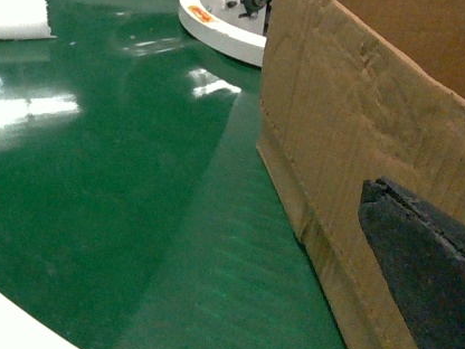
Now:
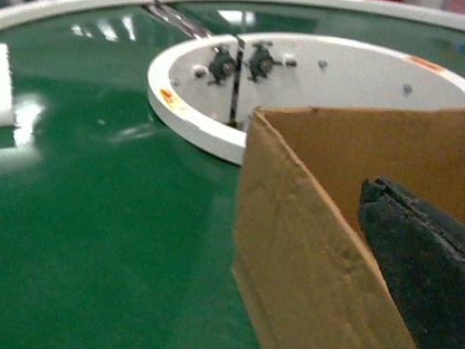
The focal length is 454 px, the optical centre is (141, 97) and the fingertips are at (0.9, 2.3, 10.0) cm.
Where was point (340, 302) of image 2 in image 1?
[356, 98]
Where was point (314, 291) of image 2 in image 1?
[333, 106]
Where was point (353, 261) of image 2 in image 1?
[370, 52]
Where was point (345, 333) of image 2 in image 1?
[360, 125]
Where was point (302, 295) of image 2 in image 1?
[321, 117]
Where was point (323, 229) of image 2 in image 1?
[343, 41]
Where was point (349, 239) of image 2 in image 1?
[366, 34]
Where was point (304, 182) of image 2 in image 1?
[327, 9]
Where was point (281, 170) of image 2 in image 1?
[305, 10]
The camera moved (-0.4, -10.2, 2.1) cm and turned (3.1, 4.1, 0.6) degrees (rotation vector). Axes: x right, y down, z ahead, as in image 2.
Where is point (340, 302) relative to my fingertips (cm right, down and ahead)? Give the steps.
In image 1: (356, 98)
Lens distortion: small
Corrected for the turn = (356, 98) rotated by (-3.1, -4.1, -0.6) degrees = (318, 120)
Parallax in y = 120 - 302 = -182 px
Pixels from centre = 120 - 97 = 23 px
Depth = (focal length * move down - pixels from centre * move ahead) / parallax = (454 * (-10.2) - 23 * 2.1) / (-182) = (-4630.8 - 48.3) / (-182) = -4679.1 / (-182) = 25.7 cm
Right of the camera: about 11.4 cm
Down from the camera: about 11.8 cm
Offset = (right, down, depth) - fingertips = (11.4, 11.8, 25.7) - (0.9, 2.3, 10.0) = (10.5, 9.5, 15.7) cm
Between the fingers? no
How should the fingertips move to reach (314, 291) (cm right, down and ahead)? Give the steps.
In image 1: (333, 106)
Lens distortion: small
Corrected for the turn = (333, 106) rotated by (-3.1, -4.1, -0.6) degrees = (296, 128)
Parallax in y = 128 - 291 = -163 px
Pixels from centre = 128 - 97 = 31 px
Depth = (focal length * move down - pixels from centre * move ahead) / parallax = (454 * (-10.2) - 31 * 2.1) / (-163) = (-4630.8 - 65.1) / (-163) = -4695.9 / (-163) = 28.8 cm
Right of the camera: about 11.1 cm
Down from the camera: about 12.4 cm
Offset = (right, down, depth) - fingertips = (11.1, 12.4, 28.8) - (0.9, 2.3, 10.0) = (10.2, 10.1, 18.8) cm
Between the fingers? no
